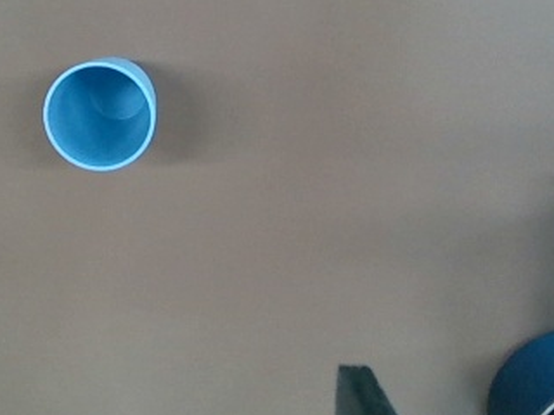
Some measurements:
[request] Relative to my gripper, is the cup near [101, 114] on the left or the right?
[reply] left
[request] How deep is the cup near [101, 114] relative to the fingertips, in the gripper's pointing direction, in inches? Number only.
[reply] 16.6
